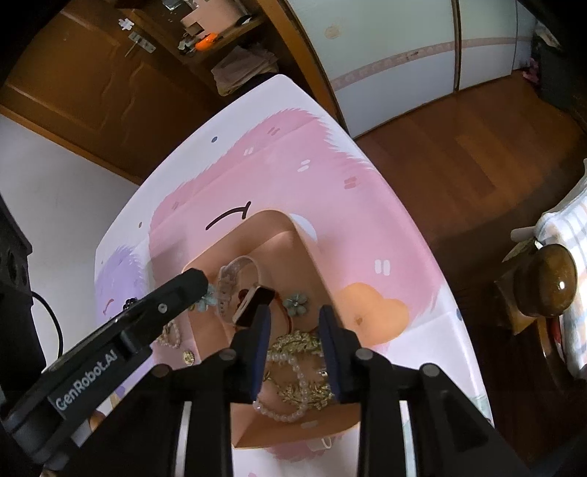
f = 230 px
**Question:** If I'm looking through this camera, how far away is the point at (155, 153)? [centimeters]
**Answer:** Maybe 125.4 cm.

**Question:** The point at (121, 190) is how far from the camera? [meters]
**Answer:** About 1.182 m.

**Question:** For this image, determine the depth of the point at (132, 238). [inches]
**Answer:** 14.3 in, roughly.

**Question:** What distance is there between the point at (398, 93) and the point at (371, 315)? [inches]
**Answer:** It's about 41.8 in.

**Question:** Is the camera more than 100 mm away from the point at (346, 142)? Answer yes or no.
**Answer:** yes

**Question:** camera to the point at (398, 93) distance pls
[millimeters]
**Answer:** I'd estimate 798 mm.

